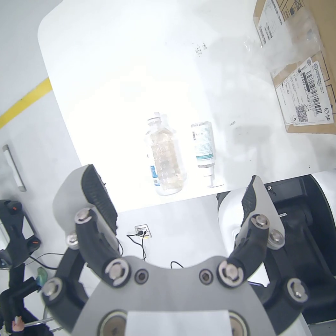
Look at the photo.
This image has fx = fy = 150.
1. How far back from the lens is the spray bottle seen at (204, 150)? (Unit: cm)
31.6 centimeters
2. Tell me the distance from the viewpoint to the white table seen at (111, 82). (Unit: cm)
37.7 centimeters
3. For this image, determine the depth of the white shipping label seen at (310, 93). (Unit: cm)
18.2 centimeters
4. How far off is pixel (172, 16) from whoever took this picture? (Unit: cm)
30.6 centimeters
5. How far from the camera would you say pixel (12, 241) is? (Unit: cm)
141.1 centimeters
